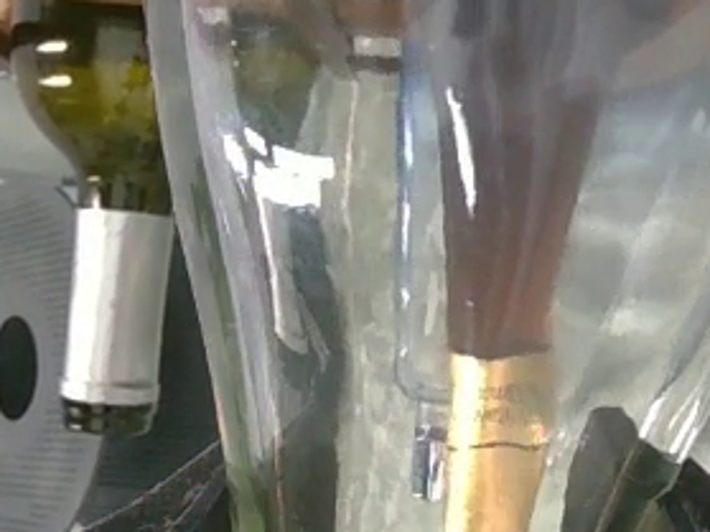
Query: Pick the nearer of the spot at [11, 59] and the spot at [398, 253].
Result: The spot at [398, 253]
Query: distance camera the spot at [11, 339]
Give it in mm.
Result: 613 mm
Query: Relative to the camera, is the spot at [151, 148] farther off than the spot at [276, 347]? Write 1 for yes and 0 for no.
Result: 1
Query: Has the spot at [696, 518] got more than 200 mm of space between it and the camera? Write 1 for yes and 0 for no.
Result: 0
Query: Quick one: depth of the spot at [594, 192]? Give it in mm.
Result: 88 mm
